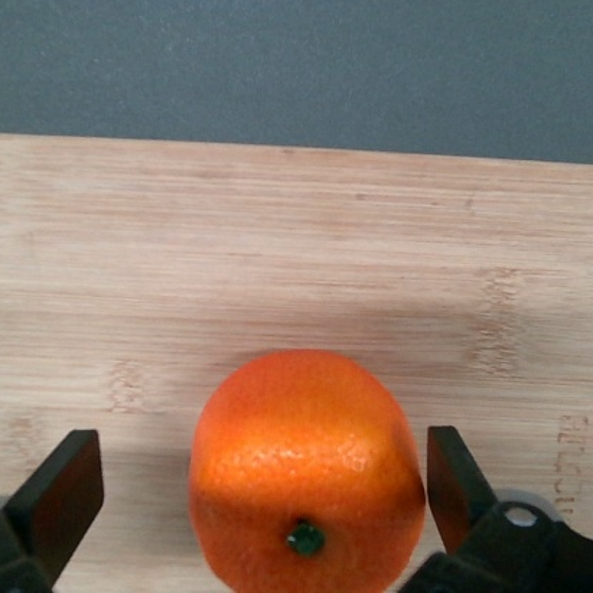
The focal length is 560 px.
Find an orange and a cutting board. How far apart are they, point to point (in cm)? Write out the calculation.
Orange: at (308, 495), depth ≈ 13.3 cm
Cutting board: at (39, 286), depth ≈ 18.5 cm
Offset in the image plane ≈ 10.0 cm
Depth offset = 18.5 - 13.3 = 5.2 cm
Distance = √(offset in the image plane² + depth offset²) = √(10.0² + 5.2²) = 11.3 cm
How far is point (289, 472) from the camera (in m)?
0.134
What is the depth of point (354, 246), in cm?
18.3
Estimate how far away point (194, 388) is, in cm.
18.9
